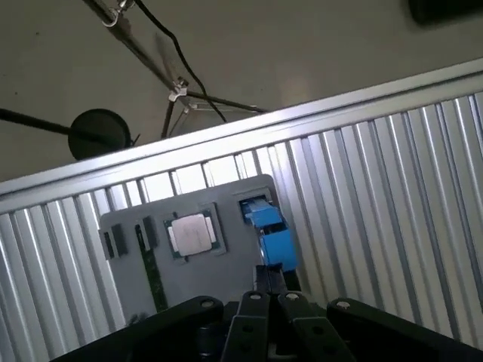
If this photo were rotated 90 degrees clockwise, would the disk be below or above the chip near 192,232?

Below.

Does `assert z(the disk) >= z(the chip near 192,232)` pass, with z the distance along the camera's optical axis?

No.

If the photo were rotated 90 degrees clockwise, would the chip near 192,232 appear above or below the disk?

Above.

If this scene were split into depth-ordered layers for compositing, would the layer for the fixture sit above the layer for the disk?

No.

